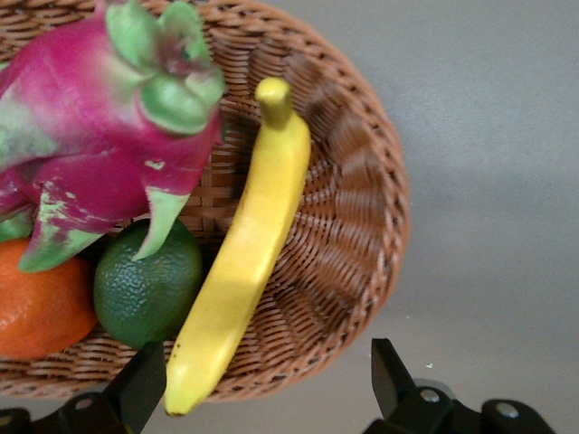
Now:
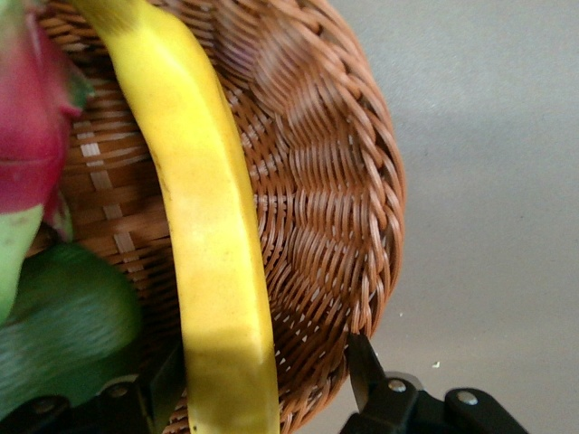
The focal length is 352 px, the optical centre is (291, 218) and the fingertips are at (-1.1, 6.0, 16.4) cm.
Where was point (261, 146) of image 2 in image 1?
[318, 182]
